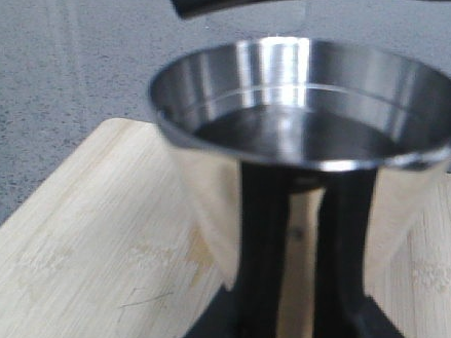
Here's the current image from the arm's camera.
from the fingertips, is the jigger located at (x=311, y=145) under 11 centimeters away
yes
